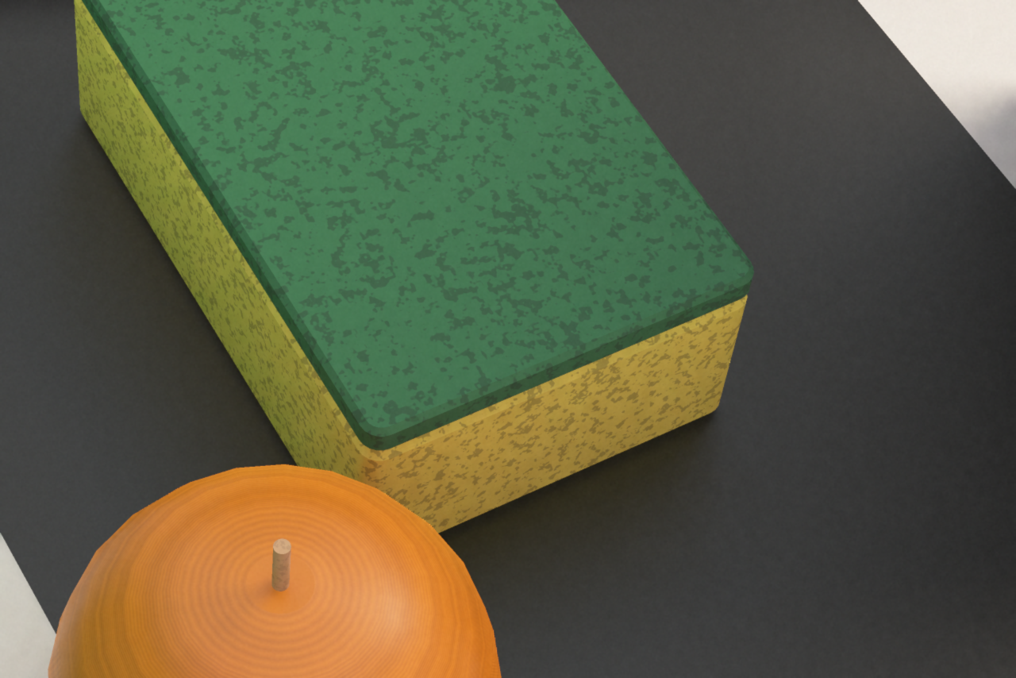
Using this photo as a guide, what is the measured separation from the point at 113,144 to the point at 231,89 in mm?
41

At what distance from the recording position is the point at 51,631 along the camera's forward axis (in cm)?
45.9

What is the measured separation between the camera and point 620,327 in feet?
1.489

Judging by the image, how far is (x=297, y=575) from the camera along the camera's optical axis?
1.301 ft

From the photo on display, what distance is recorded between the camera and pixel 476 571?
472mm

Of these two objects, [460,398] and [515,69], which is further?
[515,69]

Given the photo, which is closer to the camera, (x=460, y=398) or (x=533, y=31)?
(x=460, y=398)

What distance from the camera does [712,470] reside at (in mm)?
488

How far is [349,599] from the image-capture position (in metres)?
0.396

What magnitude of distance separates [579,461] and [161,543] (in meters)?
0.100

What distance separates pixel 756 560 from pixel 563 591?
3.4 cm

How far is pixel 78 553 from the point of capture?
0.467 metres

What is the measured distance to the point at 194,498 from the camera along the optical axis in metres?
0.410

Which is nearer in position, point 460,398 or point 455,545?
point 460,398

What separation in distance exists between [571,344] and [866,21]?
136mm

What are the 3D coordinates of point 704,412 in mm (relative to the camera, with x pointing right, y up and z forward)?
(35, -13, 492)

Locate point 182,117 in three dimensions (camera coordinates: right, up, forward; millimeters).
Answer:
(-55, 37, 471)

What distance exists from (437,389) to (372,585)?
0.053m

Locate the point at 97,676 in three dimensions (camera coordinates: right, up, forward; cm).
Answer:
(-5.8, -4.8, 39.7)

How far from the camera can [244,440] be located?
0.483 m

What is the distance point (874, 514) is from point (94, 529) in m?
0.134
